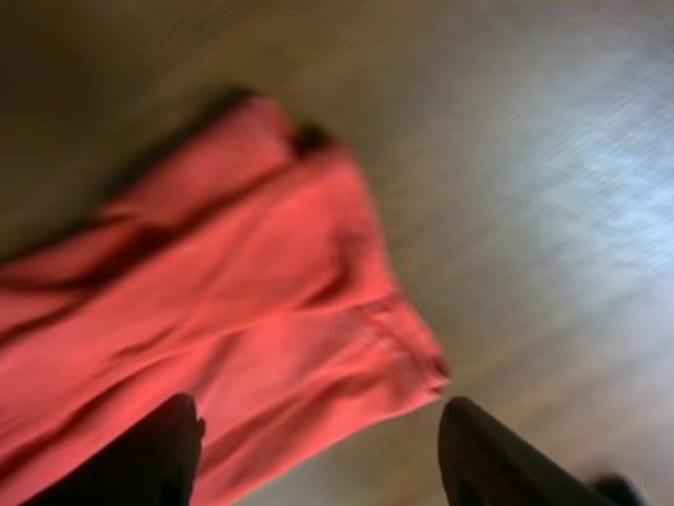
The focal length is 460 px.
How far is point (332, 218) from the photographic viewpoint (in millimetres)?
194

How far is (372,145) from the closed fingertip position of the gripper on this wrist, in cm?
12.3

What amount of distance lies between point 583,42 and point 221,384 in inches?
8.76

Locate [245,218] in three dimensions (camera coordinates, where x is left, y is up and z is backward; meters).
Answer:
(0.039, 0.014, -0.191)

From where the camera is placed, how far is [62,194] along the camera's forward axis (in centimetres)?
19.3

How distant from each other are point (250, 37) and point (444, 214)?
0.353 ft

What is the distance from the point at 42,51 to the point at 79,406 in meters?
0.18

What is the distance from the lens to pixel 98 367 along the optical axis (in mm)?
223

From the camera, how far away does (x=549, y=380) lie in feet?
0.81

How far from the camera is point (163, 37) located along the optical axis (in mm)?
167

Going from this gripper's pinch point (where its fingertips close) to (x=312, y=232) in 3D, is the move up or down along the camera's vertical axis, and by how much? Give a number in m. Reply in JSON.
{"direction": "up", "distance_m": 0.043}

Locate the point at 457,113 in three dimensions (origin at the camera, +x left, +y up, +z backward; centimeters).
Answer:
(-4.8, 5.6, -18.3)

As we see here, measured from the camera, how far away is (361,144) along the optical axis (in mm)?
188

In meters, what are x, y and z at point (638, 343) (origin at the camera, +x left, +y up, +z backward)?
(-0.154, -0.046, -0.238)

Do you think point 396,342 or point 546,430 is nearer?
point 396,342

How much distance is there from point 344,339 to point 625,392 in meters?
0.16

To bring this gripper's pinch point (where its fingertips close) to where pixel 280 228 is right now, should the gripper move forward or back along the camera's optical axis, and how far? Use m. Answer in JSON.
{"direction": "forward", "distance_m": 0.099}

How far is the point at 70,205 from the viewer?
196mm

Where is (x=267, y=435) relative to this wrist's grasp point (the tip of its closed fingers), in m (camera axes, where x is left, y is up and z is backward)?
(0.034, -0.065, -0.154)

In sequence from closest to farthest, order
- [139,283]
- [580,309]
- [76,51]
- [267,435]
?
[76,51] → [139,283] → [580,309] → [267,435]

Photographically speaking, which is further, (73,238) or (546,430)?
(546,430)

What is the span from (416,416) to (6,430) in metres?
0.23

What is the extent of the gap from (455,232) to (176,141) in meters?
0.13

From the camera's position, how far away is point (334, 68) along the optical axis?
6.87 inches

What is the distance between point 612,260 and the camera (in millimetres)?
216

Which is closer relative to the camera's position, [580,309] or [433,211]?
[433,211]

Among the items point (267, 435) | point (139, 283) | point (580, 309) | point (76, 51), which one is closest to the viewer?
point (76, 51)
